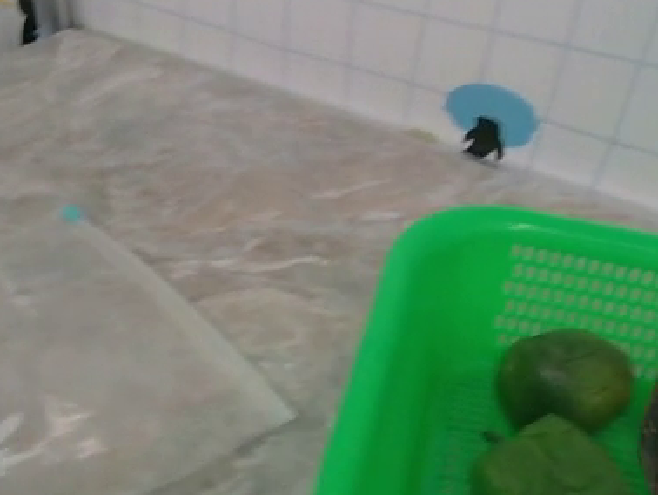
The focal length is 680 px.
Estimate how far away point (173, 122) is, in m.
0.667
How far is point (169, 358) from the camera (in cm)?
42.1
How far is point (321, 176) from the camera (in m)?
0.596
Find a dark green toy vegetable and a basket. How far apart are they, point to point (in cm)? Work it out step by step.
Dark green toy vegetable: at (568, 373), depth ≈ 34.9 cm
Basket: at (476, 281), depth ≈ 39.7 cm
Gap in the image plane ≈ 5.4 cm
Depth gap = 39.7 - 34.9 = 4.8 cm
Straight-line distance = sqrt(gap in the image plane^2 + depth gap^2) = sqrt(5.4^2 + 4.8^2) = 7.2 cm
